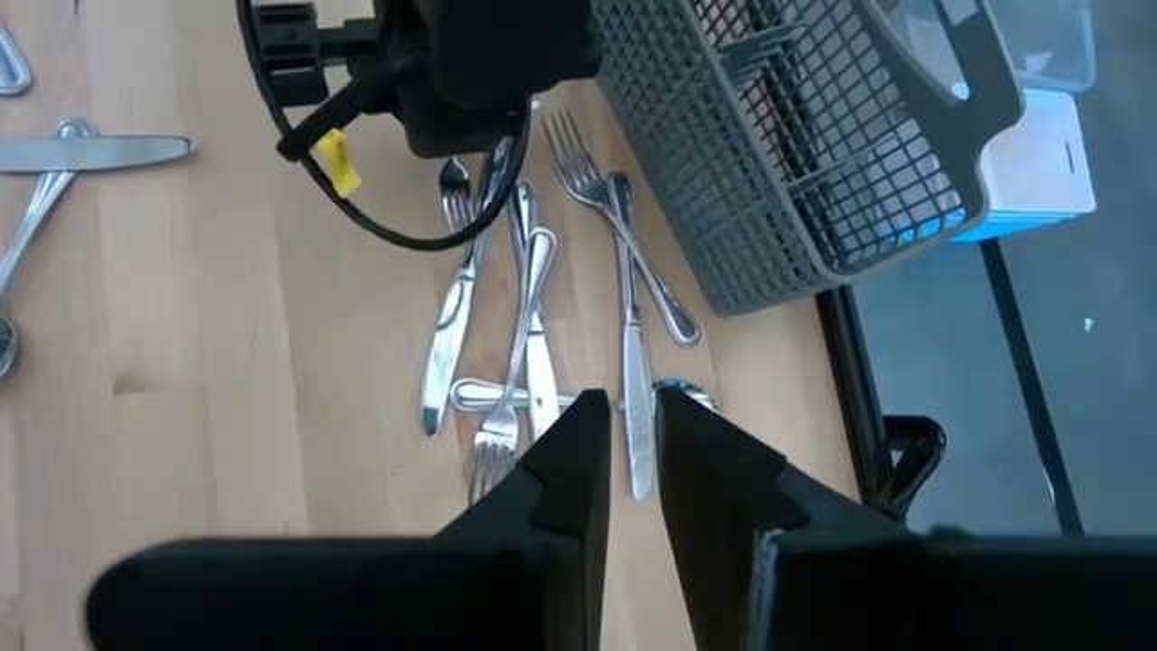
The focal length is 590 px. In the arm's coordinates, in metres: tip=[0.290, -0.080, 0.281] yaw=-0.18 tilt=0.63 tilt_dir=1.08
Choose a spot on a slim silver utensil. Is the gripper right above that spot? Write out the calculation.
Slim silver utensil: pixel (496, 440)
Where the gripper would land: (495, 451)
Error right in the image ≈ 0.000 m
Error up in the image ≈ 0.007 m
Image right, in the arm's axes = (cos(yaw), sin(yaw)) = (cos(-0.18), sin(-0.18)) = (0.984, -0.179)
Image up, in the arm's axes = (-sin(yaw), cos(yaw)) = (0.179, 0.984)
Move = error right × image right + error up × image up = 0.000 × (0.984, -0.179) + 0.007 × (0.179, 0.984) = (0.001, 0.007) m
Target = tip + move = (0.290, -0.080) + (0.001, 0.007) = (0.291, -0.073) m
Length of the move = √(0.001² + 0.007²) = 0.007 m
Lined up (within 0.02 m)? 0.007 < 0.02, so yes
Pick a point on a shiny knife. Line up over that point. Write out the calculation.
Shiny knife: pixel (637, 369)
Where the gripper would land: (495, 451)
Error right in the image ≈ 0.095 m
Error up in the image ≈ 0.057 m
Image right, in the arm's axes = (cos(yaw), sin(yaw)) = (cos(-0.18), sin(-0.18)) = (0.984, -0.179)
Image up, in the arm's axes = (-sin(yaw), cos(yaw)) = (0.179, 0.984)
Move = error right × image right + error up × image up = 0.095 × (0.984, -0.179) + 0.057 × (0.179, 0.984) = (0.104, 0.039) m
Target = tip + move = (0.290, -0.080) + (0.104, 0.039) = (0.394, -0.041) m
Length of the move = √(0.104² + 0.039²) = 0.111 m
Lined up before moving (within 0.02 m)? 0.111 ≥ 0.02, so no
